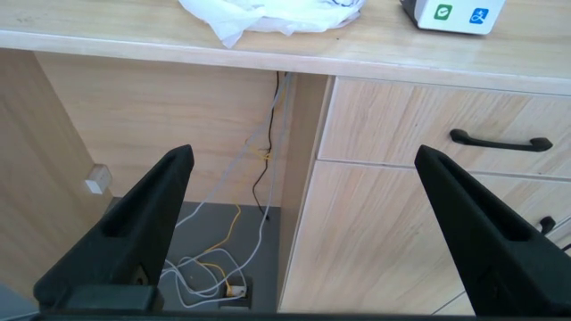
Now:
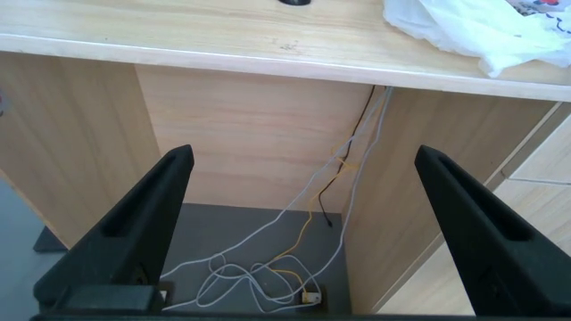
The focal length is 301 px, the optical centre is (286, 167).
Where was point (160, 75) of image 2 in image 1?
[64, 65]
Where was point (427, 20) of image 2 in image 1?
out of view
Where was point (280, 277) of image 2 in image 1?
[207, 271]
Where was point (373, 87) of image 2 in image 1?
[279, 76]
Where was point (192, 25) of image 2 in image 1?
out of view
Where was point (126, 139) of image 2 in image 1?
[26, 130]
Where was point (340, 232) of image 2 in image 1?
[275, 225]
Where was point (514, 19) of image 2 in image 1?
out of view
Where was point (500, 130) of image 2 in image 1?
[315, 110]
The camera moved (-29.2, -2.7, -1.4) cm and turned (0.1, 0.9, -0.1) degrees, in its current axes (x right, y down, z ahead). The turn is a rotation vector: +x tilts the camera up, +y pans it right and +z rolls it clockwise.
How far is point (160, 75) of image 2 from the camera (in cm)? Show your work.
Match in image 1: (64, 65)
Lens distortion: small
With the camera's turn undone = (64, 65) rotated by (-0.1, -0.9, 0.1) degrees = (57, 64)
Shift in x = 57 - 160 = -103 px
Pixels from centre = 57 - 286 = -229 px
Depth = (focal length * move right - pixels from centre * move ahead) / shift = (301 * (-29.2) - (-229) * (-1.4)) / (-103) = (-8789.2 - 320.6) / (-103) = -9109.8 / (-103) = 88.4 cm
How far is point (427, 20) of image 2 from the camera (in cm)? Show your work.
Match in image 1: out of view, so can't triangulate
Depth: about 35.5 cm
